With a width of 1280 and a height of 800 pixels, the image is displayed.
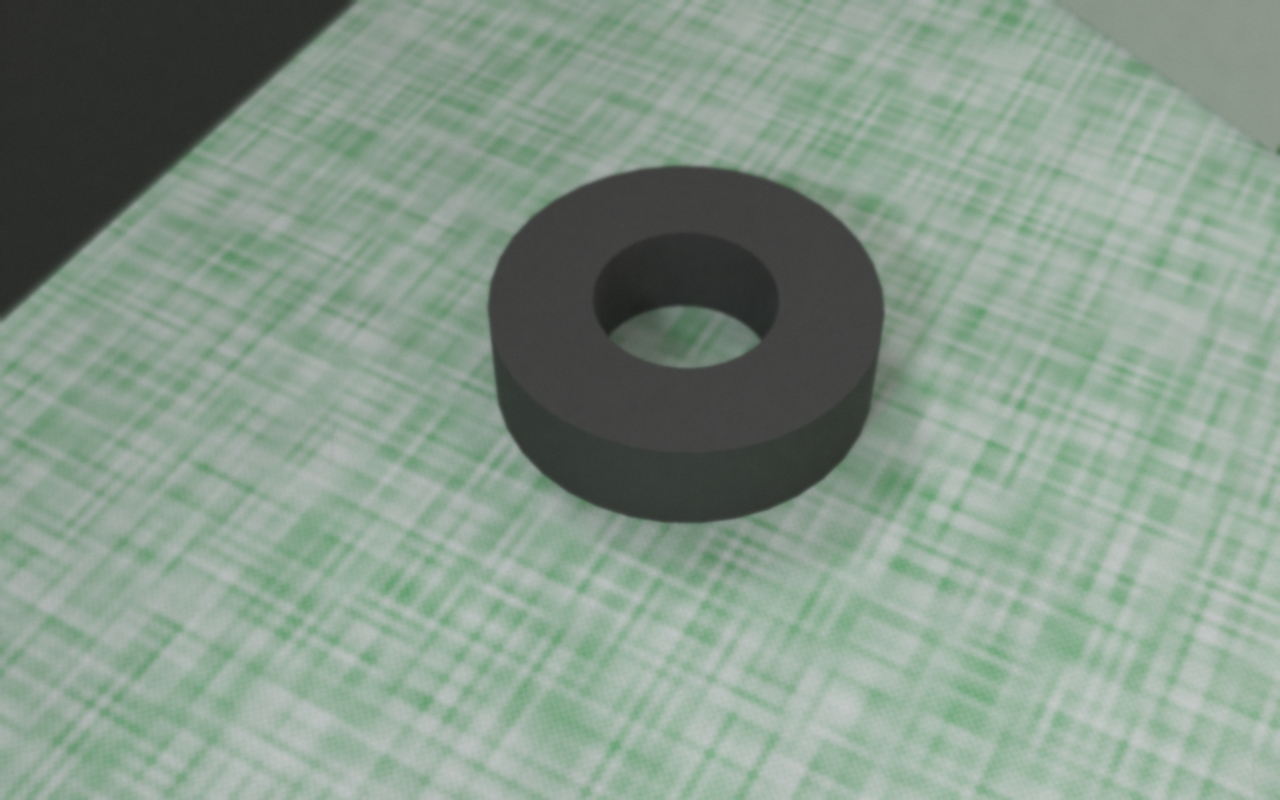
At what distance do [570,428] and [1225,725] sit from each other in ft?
0.363

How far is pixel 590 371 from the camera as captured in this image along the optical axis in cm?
27.3

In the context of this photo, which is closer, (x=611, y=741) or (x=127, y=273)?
(x=611, y=741)

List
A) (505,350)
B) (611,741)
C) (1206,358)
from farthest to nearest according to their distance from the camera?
(1206,358), (505,350), (611,741)

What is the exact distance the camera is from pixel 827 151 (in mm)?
336

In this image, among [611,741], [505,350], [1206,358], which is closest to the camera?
[611,741]

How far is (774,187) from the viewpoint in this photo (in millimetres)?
301

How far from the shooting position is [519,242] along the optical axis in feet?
0.959

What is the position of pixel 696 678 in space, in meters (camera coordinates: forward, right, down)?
(0.257, 0.009, 0.043)

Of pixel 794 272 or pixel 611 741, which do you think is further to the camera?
pixel 794 272

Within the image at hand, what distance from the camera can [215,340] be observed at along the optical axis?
0.995 feet

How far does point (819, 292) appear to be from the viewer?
28.4 cm

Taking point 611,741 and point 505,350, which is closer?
point 611,741

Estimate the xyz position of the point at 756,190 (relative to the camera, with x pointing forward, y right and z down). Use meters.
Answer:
(0.301, 0.021, -0.038)

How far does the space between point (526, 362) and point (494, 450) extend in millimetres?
20

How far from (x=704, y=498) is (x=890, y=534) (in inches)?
1.25

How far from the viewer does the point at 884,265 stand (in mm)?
315

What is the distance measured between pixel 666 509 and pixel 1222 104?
0.509 feet

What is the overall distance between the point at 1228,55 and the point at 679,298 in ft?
0.410

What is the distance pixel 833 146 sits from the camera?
337 mm

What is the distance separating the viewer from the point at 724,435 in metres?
0.264

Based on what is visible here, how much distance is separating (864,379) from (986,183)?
76mm

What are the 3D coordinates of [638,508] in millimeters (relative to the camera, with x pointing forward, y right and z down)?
(275, 0, 18)
